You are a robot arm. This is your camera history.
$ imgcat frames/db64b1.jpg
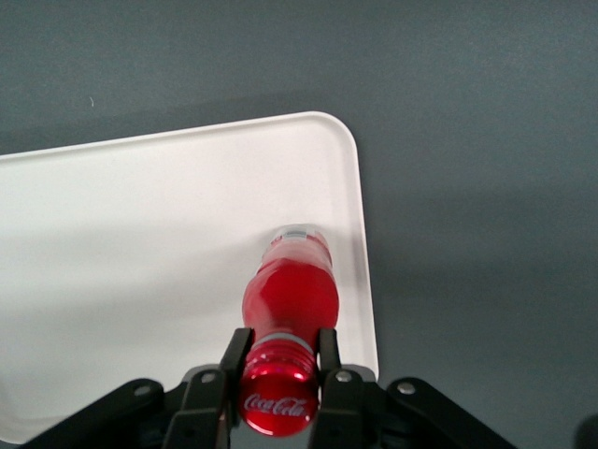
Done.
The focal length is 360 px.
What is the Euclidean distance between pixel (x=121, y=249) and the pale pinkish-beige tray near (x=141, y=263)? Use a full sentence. As the crow flies, pixel (x=121, y=249) to the pale pinkish-beige tray near (x=141, y=263) is 0.020 m.
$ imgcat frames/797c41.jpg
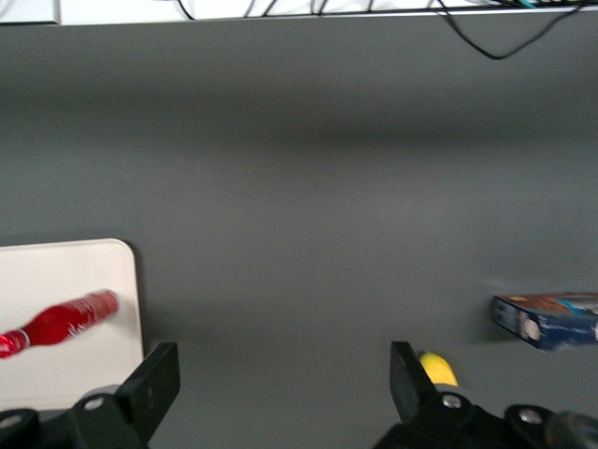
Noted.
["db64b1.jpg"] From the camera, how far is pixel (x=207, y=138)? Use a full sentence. The picture puts pixel (x=207, y=138) at a depth of 0.281 m.
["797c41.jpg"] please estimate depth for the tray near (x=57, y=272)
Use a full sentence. The tray near (x=57, y=272) lies at roughly 0.579 m from the camera.
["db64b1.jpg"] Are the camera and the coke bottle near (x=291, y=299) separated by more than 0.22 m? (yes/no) no
